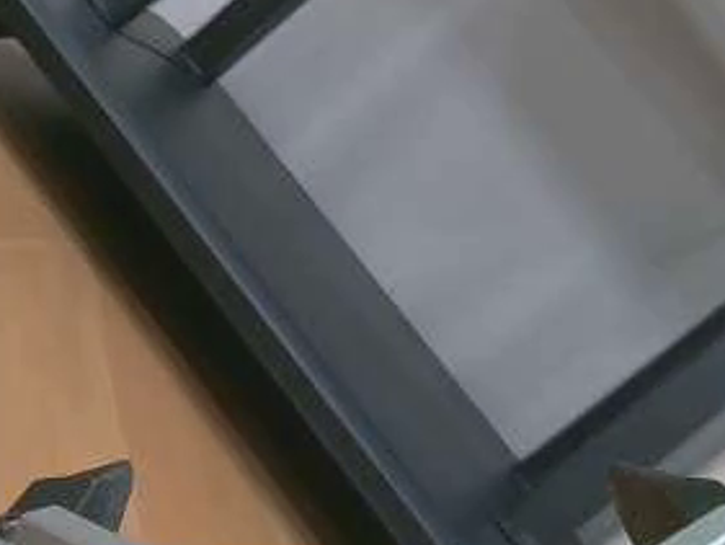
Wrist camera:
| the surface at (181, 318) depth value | 75.7 cm |
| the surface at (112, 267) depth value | 71.0 cm |
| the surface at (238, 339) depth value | 83.0 cm |
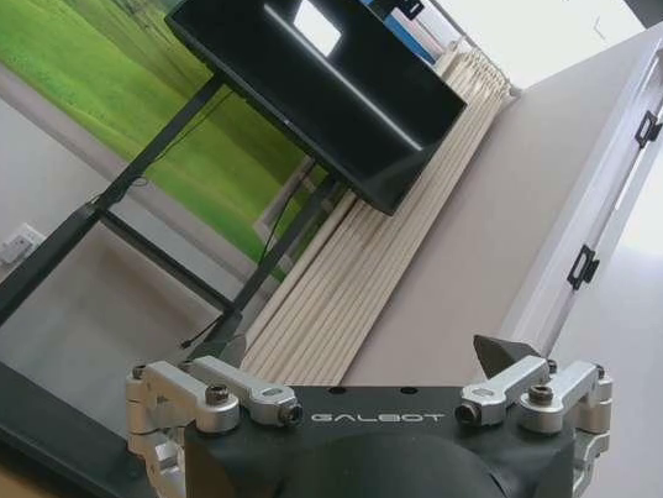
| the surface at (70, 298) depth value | 151.6 cm |
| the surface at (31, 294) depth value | 147.4 cm |
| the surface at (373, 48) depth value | 168.2 cm |
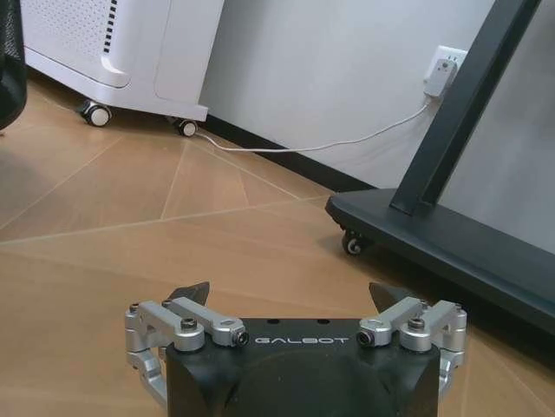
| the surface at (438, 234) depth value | 53.2 cm |
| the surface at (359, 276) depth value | 50.1 cm |
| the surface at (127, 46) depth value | 74.4 cm |
